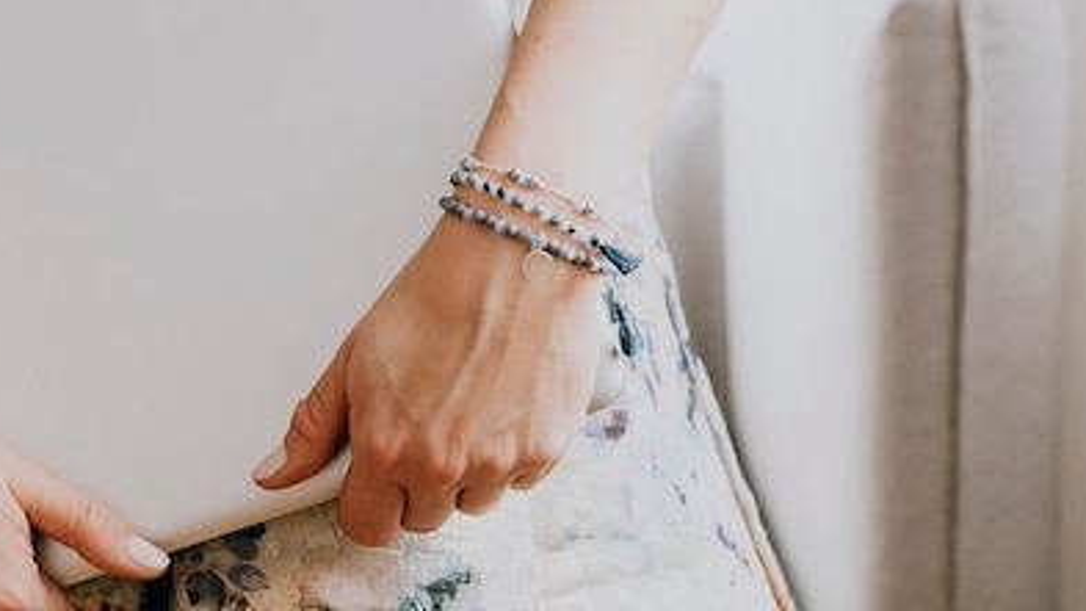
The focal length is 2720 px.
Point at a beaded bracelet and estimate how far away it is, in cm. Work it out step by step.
Location: (548, 217)
Edge pixels: (454, 172), (639, 264)
Apparent size = sqrt((639 - 454)^2 + (264 - 172)^2) = 207 px
Real size ≈ 6.6 cm
Distance from the camera = focal length * real size / apparent size = 2720 * 6.6 / 207 = 86.7 cm
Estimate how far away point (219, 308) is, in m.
0.869
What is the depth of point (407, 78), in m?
0.878
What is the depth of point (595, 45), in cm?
89.5
